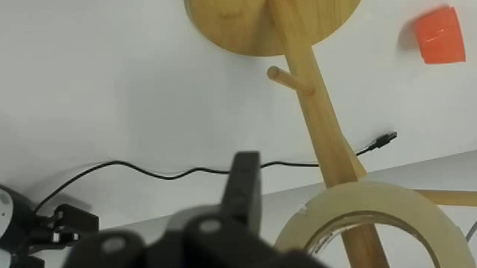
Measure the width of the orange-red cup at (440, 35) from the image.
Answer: 4.6 cm.
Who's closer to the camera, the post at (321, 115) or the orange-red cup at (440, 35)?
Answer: The post.
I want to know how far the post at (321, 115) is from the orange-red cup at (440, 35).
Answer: 21.8 cm.
